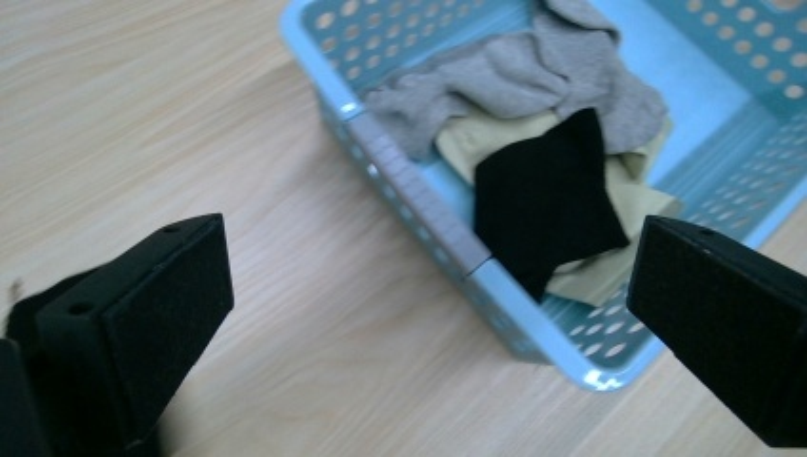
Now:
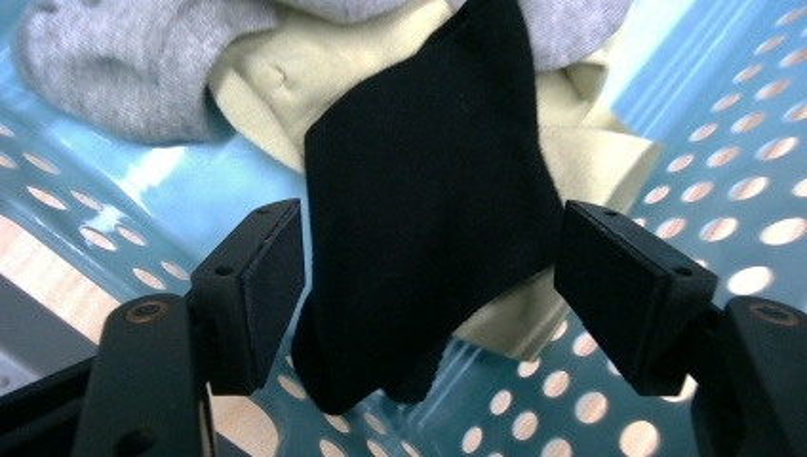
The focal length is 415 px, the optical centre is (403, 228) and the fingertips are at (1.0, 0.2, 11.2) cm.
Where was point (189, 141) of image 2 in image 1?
[414, 159]
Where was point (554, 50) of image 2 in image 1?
[616, 143]
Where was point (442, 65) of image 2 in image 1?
[554, 143]
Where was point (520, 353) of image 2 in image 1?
[591, 299]
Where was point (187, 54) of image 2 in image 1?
[433, 116]
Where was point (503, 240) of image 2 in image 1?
[584, 231]
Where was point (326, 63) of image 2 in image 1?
[490, 135]
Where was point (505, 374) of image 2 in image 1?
[579, 320]
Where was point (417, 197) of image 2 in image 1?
[537, 200]
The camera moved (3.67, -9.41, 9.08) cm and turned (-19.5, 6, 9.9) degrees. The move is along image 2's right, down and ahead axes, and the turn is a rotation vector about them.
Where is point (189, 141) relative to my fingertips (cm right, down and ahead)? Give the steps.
Same point in image 1: (414, 159)
Lens distortion: small
Without the rotation = (414, 159) rotated by (19.5, -6, -9.9) degrees = (342, 1)
Disparity in x = 342 - 189 = 153 px
Pixels from centre = 342 - 403 = -61 px
Depth = (focal length * move right - pixels from centre * move ahead) / disparity = (415 * 3.67 - (-61) * 9.08) / 153 = (1523.05 - (-553.88)) / 153 = 2076.93 / 153 = 13.6 cm
Right of the camera = (x - centre x) * depth / focal length = (189 - 403) * 13.6 / 415 = -7.0 cm
Down from the camera = (y - centre y) * depth / focal length = (141 - 228) * 13.6 / 415 = -2.9 cm
Offset = (right, down, depth) - fingertips = (-7.0, -2.9, 13.6) - (1.0, 0.2, 11.2) = (-8.0, -3.1, 2.4) cm
Would closing now pinch that exact spot? no
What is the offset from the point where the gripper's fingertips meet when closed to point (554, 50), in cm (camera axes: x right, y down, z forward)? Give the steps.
Same point in image 1: (616, 143)
Lens distortion: small
Without the rotation = (616, 143) rotated by (19.5, -6, -9.9) degrees = (559, -51)
Disparity in y = -51 - 50 = -101 px
Pixels from centre = -51 - 228 = -279 px
Depth = (focal length * move down - pixels from centre * move ahead) / disparity = (415 * (-9.41) - (-279) * 9.08) / (-101) = (-3905.15 - (-2533.32)) / (-101) = -1371.83 / (-101) = 13.6 cm
Right of the camera = (x - centre x) * depth / focal length = (554 - 403) * 13.6 / 415 = 4.9 cm
Down from the camera = (y - centre y) * depth / focal length = (50 - 228) * 13.6 / 415 = -5.8 cm
Offset = (right, down, depth) - fingertips = (4.9, -5.8, 13.6) - (1.0, 0.2, 11.2) = (3.9, -6.0, 2.4) cm
Would closing now pinch that exact spot? no
